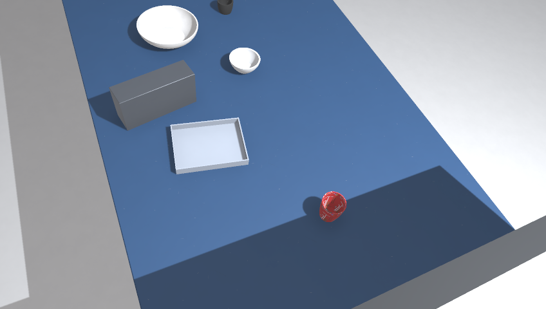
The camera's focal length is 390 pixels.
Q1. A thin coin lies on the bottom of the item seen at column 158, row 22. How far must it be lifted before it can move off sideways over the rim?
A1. 0.044 m

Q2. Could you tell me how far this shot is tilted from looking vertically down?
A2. 34°

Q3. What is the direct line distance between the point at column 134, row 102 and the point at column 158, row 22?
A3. 0.385 m

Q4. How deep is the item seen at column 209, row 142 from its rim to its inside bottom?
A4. 0.017 m

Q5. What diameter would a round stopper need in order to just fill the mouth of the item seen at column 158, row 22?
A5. 0.164 m

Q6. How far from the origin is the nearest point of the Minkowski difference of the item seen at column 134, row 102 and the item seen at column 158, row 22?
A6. 0.122 m

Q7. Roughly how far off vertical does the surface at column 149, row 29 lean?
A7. 52°

